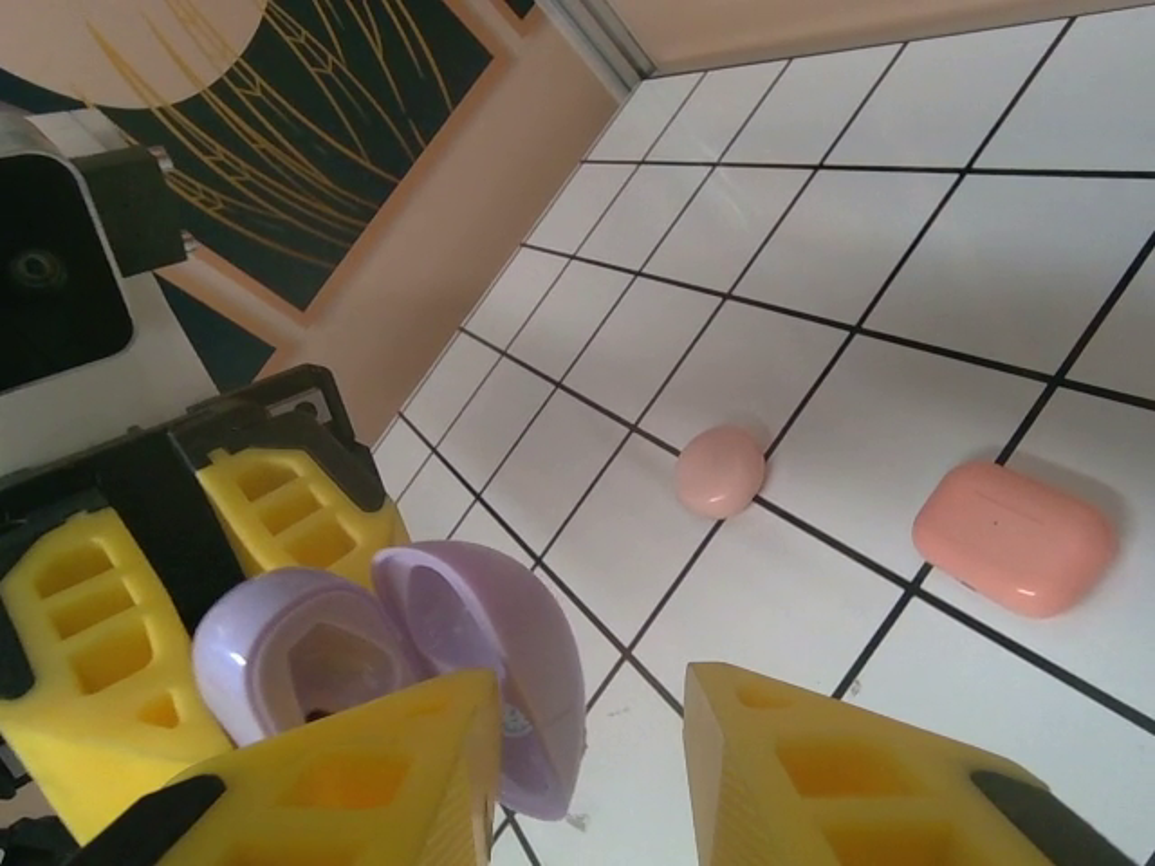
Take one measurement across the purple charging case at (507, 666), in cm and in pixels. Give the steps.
Real span ~ 4.0 cm
Opposite edges: (433, 541), (575, 779)
Span in pixels = sqrt((575 - 433)**2 + (779 - 541)**2) = 277 px
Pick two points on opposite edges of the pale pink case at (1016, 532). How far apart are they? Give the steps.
Real span ~ 4.4 cm
Opposite edges: (986, 595), (1042, 482)
Span in pixels = sqrt((1042 - 986)**2 + (595 - 482)**2) = 126 px
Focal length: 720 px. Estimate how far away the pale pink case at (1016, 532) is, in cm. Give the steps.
Depth = focal length * real span / span in pixels = 720 * 4.4 / 126 = 25.1 cm
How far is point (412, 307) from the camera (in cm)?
72.3
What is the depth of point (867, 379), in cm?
34.1
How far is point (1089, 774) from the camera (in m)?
0.21
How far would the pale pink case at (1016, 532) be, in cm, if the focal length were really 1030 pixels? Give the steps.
Depth = focal length * real span / span in pixels = 1030 * 4.4 / 126 = 36.0 cm
